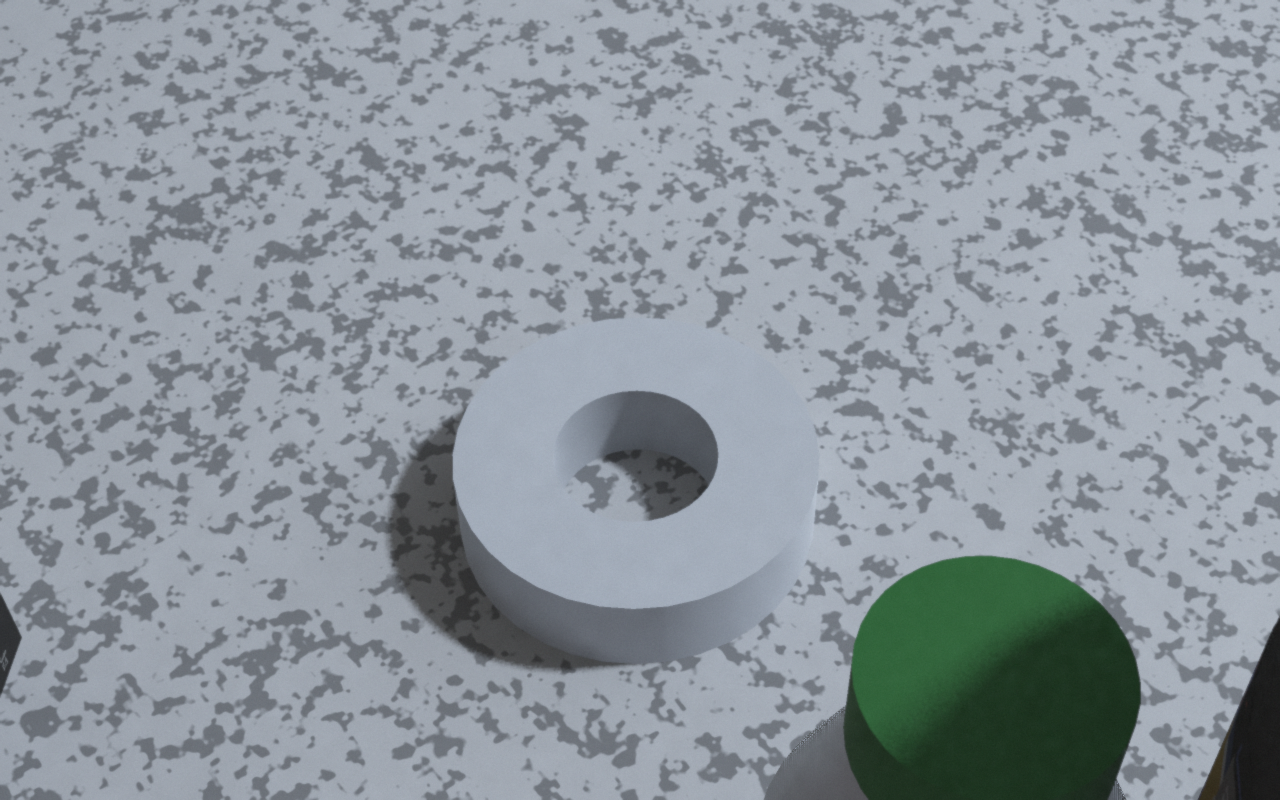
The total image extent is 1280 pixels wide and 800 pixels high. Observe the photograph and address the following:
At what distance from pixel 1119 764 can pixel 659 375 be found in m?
0.199

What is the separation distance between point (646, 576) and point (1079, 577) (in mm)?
87

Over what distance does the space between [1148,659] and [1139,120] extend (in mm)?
150

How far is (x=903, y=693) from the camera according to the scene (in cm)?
20.2

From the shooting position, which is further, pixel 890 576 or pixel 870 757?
pixel 890 576

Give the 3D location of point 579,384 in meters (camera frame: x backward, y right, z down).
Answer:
(-0.389, -0.012, -0.003)

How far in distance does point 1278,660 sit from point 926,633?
0.127 feet

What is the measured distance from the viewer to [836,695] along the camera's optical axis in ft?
1.197

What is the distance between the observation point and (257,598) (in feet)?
1.247

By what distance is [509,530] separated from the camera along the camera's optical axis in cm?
36.6

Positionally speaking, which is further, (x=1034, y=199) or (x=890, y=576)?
(x=1034, y=199)

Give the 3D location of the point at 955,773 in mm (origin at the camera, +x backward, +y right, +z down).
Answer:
(-196, 32, 38)

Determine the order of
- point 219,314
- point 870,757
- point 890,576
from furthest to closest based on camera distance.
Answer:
point 219,314 → point 890,576 → point 870,757

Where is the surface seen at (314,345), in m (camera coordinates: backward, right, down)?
(-0.421, -0.070, -0.012)

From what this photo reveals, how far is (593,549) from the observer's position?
0.363 m

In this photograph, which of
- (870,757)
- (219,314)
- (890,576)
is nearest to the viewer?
(870,757)

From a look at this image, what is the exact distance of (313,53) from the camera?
18.97 inches

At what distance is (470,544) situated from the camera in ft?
1.227

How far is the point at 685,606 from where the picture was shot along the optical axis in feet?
1.170

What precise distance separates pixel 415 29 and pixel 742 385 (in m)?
0.154

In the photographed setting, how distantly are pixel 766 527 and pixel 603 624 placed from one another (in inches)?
1.40

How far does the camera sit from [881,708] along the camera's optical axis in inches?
7.93
